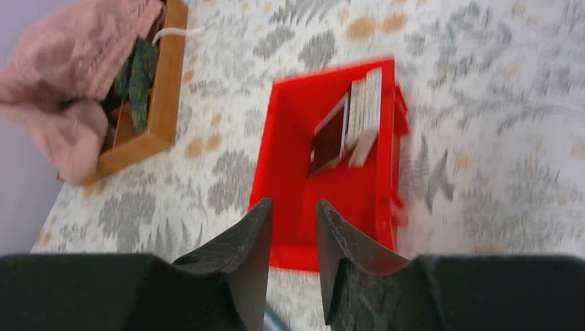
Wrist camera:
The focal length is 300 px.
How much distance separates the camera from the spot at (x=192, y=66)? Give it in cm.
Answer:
54cm from the camera.
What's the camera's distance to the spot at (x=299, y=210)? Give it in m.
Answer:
The camera is 0.32m from the spot at (x=299, y=210).
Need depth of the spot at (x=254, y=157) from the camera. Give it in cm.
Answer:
It's 38cm away.
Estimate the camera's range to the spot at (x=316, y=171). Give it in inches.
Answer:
Estimated at 12in.
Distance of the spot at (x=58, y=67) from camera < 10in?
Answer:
No
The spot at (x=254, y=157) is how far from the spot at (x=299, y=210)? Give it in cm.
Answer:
Roughly 11cm.
